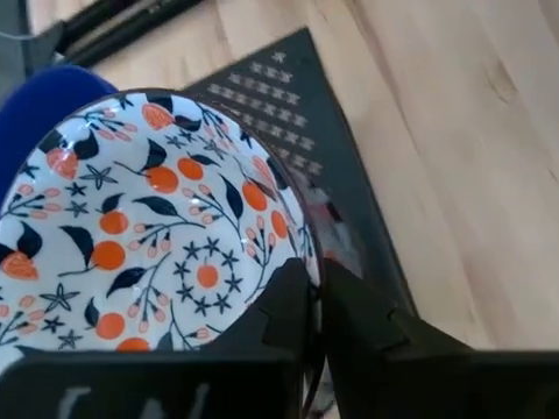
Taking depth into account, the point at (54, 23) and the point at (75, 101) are 15.2 in apart.
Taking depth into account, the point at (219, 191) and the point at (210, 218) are 0.5 in apart.
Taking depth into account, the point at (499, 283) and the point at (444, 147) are 4.8 in apart.
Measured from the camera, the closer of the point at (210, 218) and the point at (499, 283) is the point at (210, 218).
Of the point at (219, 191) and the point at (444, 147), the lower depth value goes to the point at (219, 191).
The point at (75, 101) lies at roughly 9.5 in from the camera.
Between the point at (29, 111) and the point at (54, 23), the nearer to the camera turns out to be the point at (29, 111).
